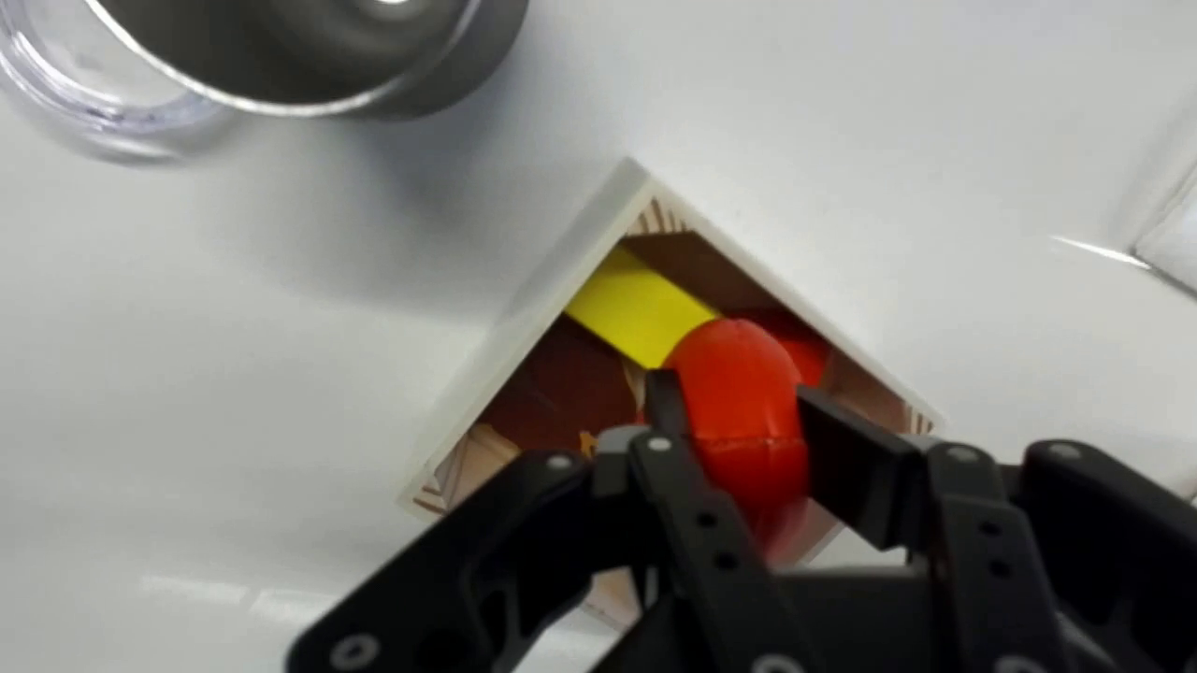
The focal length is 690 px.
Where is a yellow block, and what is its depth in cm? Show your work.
Position in the image: (638, 311)
Edge pixels: (616, 349), (665, 279)
Size in the image = √((665 − 616)² + (349 − 279)²) = 85 px
Physical size ≈ 3.0 cm
Distance from the camera = focal length × physical size / size in the image = 690 × 3.0 / 85 = 24.4 cm
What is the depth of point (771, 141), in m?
0.250
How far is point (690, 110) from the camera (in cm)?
24.4
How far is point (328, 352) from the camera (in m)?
0.268
